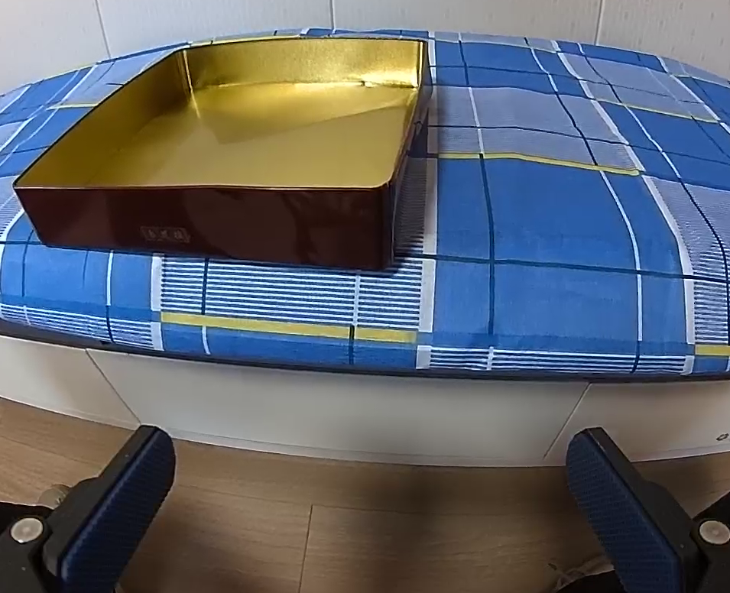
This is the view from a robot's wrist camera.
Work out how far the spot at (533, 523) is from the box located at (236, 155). 0.55 m
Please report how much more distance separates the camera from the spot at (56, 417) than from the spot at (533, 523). 0.15 m
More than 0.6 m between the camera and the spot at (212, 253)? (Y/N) N
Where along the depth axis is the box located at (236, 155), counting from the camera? 0.37 m
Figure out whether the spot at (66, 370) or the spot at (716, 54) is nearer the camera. The spot at (66, 370)
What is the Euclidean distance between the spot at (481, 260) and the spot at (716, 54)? 0.69 m
